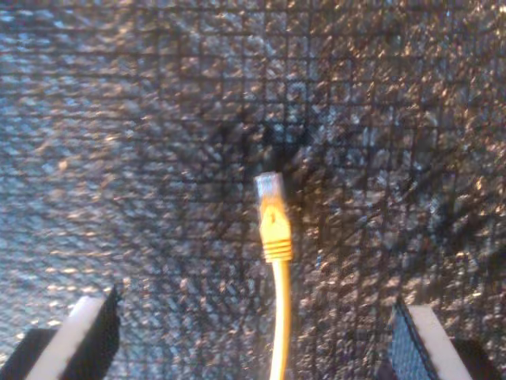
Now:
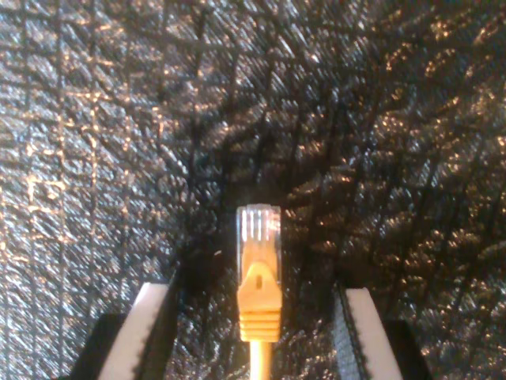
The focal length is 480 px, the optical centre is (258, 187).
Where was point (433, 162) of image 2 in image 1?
[369, 129]
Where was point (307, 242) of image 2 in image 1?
[302, 195]
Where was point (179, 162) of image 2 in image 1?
[215, 154]
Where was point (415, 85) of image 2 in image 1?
[348, 85]
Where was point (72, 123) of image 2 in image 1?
[148, 139]
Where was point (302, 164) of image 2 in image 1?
[290, 143]
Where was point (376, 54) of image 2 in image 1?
[322, 70]
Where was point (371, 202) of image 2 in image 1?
[337, 161]
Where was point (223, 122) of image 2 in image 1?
[239, 124]
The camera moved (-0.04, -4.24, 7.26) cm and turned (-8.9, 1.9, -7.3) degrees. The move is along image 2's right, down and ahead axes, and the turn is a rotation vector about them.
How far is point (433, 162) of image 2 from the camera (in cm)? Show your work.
In image 1: (369, 129)
Lens distortion: small
With the camera's turn undone = (369, 129) rotated by (8.9, -1.9, 7.3) degrees = (367, 66)
Parallax in y = 66 - 162 = -96 px
Pixels from centre = 66 - 187 = -121 px
Depth = (focal length · move down - pixels from centre · move ahead) / parallax = (480 · (-4.24) - (-121) · 7.26) / (-96) = (-2035.2 - (-878.46)) / (-96) = -1156.74 / (-96) = 12.0 cm
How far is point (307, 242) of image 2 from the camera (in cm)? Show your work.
In image 1: (302, 195)
Lens distortion: small
With the camera's turn undone = (302, 195) rotated by (8.9, -1.9, 7.3) degrees = (290, 125)
Parallax in y = 125 - 242 = -117 px
Pixels from centre = 125 - 187 = -62 px
Depth = (focal length · move down - pixels from centre · move ahead) / parallax = (480 · (-4.24) - (-62) · 7.26) / (-117) = (-2035.2 - (-450.12)) / (-117) = -1585.08 / (-117) = 13.5 cm
